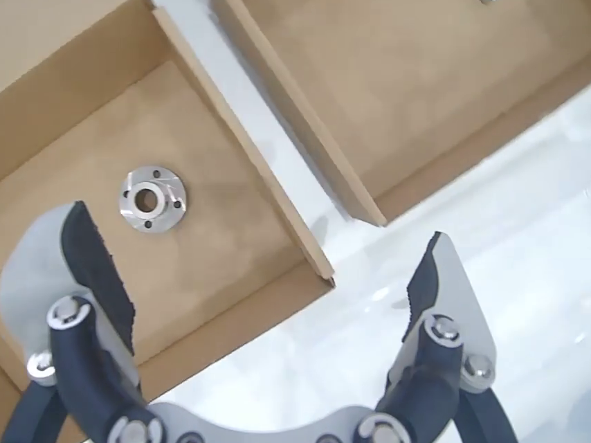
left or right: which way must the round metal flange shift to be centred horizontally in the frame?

Right

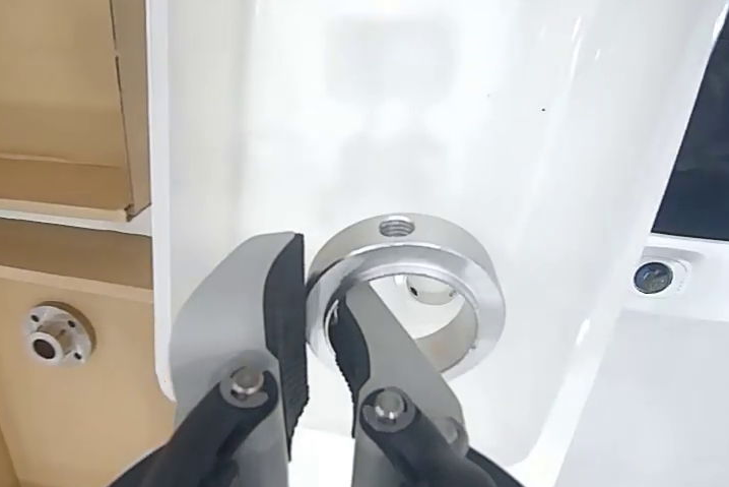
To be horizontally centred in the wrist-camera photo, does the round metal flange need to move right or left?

Right

